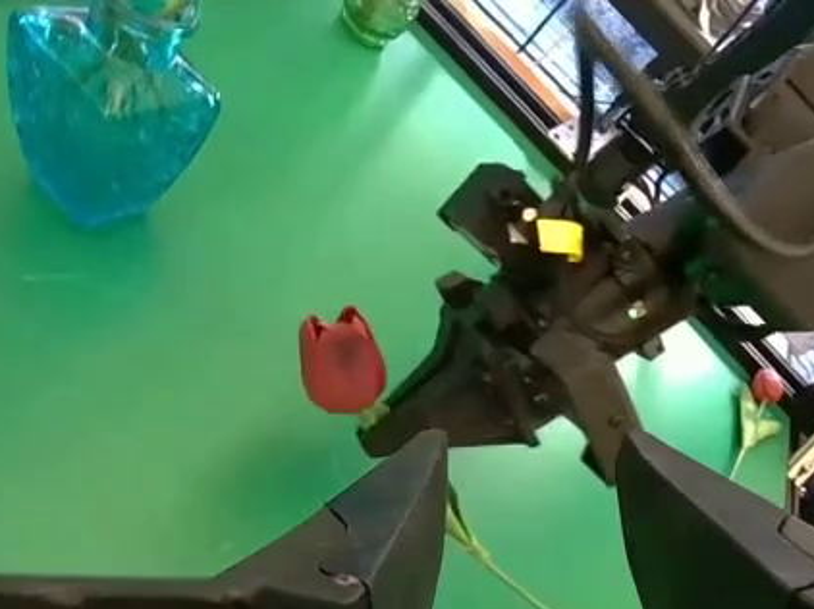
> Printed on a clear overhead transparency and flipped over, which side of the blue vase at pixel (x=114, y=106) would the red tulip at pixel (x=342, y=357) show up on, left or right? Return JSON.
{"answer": "left"}
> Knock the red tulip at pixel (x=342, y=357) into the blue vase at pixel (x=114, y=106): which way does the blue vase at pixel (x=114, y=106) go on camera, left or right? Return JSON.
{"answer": "left"}
